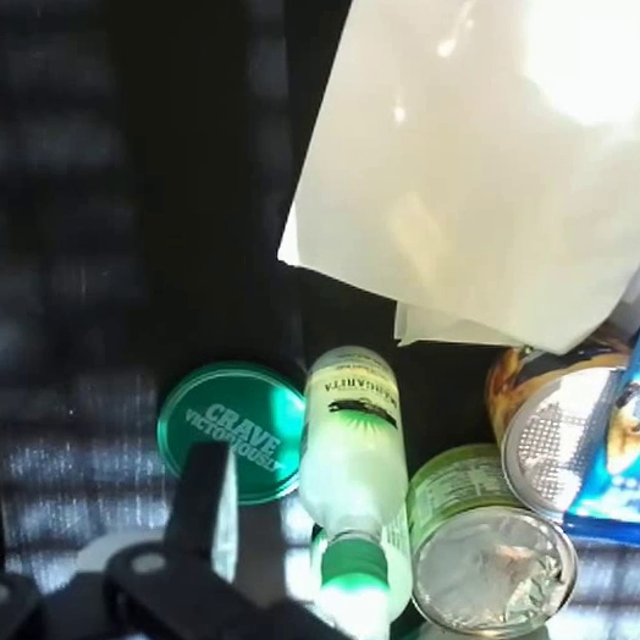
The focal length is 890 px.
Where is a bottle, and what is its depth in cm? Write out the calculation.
Pixel: (351, 450)
Opposite edges: (302, 500), (404, 503)
Size in the image = sqrt((404 - 302)^2 + (503 - 500)^2) = 102 px
Physical size: about 4.2 cm
Distance from the camera = focal length * physical size / size in the image = 890 * 4.2 / 102 = 36.6 cm
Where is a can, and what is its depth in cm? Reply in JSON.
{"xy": [492, 551], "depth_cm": 45.5}
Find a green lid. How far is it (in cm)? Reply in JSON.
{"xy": [232, 404], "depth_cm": 47.9}
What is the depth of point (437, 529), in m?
0.444
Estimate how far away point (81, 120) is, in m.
0.428
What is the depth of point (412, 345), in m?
0.472
